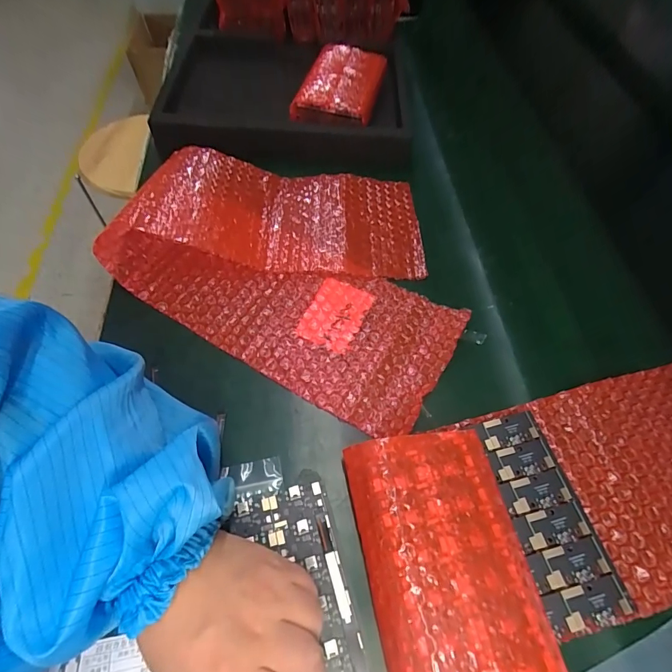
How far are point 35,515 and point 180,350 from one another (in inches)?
6.60

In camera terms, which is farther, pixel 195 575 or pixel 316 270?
pixel 316 270

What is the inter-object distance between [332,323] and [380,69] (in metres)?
0.36

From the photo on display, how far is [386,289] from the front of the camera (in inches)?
14.45

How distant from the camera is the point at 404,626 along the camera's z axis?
0.22 m

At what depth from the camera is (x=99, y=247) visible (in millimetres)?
337

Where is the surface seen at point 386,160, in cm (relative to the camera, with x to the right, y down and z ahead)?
(5.6, -19.6, 43.6)

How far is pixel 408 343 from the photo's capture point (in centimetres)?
33.8

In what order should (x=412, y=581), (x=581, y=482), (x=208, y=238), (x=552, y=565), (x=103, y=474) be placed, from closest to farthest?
(x=103, y=474) < (x=412, y=581) < (x=552, y=565) < (x=581, y=482) < (x=208, y=238)

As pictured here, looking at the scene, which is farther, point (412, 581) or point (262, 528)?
point (262, 528)

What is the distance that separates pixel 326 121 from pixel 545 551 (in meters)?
0.45

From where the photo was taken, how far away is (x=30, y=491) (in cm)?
17.6

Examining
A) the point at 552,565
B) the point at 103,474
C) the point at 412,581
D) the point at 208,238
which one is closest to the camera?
the point at 103,474

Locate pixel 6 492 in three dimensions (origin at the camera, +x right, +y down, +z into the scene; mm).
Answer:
(-150, 71, 178)

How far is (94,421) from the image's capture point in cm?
20.3

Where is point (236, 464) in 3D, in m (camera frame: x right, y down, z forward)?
(-0.071, 0.092, 0.280)

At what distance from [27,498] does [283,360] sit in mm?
185

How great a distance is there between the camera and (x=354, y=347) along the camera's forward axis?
33.4 centimetres

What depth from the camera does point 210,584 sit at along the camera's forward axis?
0.20m

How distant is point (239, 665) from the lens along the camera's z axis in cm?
18.8

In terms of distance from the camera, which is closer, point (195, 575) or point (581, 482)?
point (195, 575)

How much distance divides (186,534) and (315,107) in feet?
1.44

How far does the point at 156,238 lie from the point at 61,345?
0.19 m
